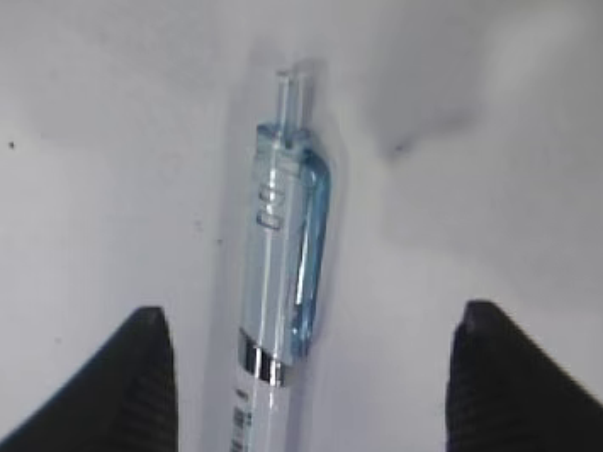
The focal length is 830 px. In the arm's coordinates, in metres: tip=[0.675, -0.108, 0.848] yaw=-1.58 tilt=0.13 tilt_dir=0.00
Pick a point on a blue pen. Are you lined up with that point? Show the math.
Blue pen: pixel (291, 177)
Spot straight below the gripper: (303, 218)
Offset right in the image ≈ -0.002 m
Offset up in the image ≈ 0.008 m
Image right, in the arm's axes = (cos(yaw), sin(yaw)) = (cos(-1.58), sin(-1.58)) = (-0.009, -1.000)
Image up, in the arm's axes = (-sin(yaw), cos(yaw)) = (1.000, -0.009)
Move = offset right * image right + offset up * image up = -0.002 * (-0.009, -1.000) + 0.008 * (1.000, -0.009) = (0.008, 0.002) m
Goal = tip + move = (0.675, -0.108) + (0.008, 0.002) = (0.683, -0.106) m
Length of the move = sqrt(0.008^2 + 0.002^2) = 0.008 m
Lined up (within 0.02 m)? 0.008 < 0.02, so yes
